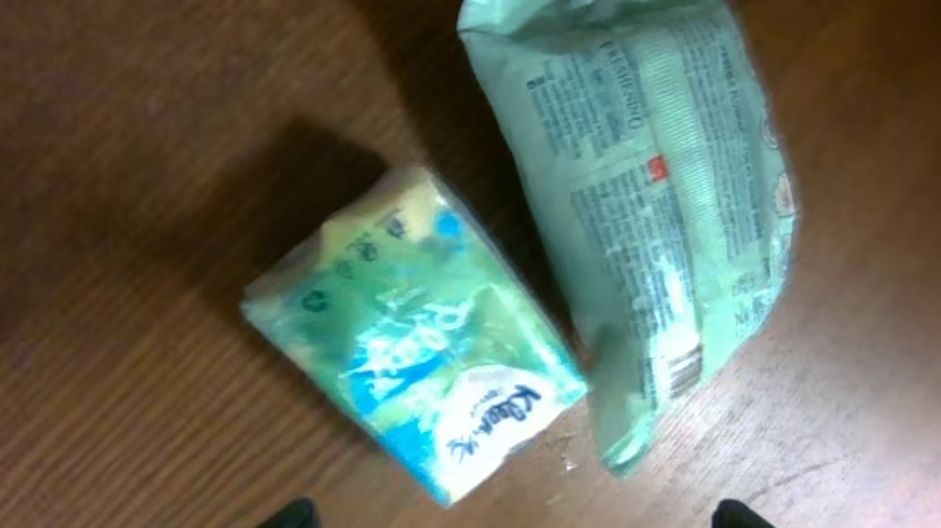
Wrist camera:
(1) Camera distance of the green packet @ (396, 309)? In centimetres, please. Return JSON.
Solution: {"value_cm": 12.6}
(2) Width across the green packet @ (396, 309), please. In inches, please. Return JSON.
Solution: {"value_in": 1.9}
